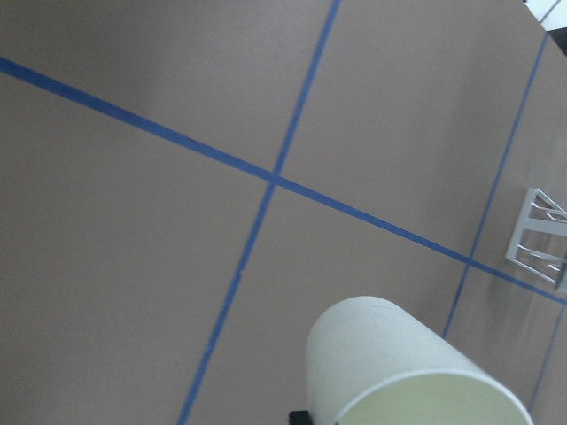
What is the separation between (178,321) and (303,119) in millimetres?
241

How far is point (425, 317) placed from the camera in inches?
23.86

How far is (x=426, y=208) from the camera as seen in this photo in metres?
0.57

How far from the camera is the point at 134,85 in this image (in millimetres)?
341

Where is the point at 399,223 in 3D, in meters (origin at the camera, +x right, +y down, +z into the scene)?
(0.152, 0.011, 0.543)

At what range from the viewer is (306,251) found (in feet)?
1.53

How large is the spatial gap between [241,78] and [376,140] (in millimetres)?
191

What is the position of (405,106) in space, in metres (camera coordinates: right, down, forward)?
(0.152, -0.136, 0.518)

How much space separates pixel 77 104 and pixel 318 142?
0.24 meters

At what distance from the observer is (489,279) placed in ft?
2.26

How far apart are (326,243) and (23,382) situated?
1.034ft

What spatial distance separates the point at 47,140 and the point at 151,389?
23.9 centimetres

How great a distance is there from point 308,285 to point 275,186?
0.410ft

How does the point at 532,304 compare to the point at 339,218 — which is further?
the point at 532,304

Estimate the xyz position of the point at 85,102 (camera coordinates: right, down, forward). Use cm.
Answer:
(-15.6, -8.8, 32.3)

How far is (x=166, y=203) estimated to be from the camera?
1.211 feet

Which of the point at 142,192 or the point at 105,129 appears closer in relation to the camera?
the point at 105,129

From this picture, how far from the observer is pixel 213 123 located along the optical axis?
383 mm

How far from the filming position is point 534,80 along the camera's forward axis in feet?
2.21

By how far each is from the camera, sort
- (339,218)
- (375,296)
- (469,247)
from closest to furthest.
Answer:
(339,218) < (375,296) < (469,247)

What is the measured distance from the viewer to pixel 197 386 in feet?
1.35

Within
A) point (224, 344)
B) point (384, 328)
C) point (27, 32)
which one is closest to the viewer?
point (384, 328)
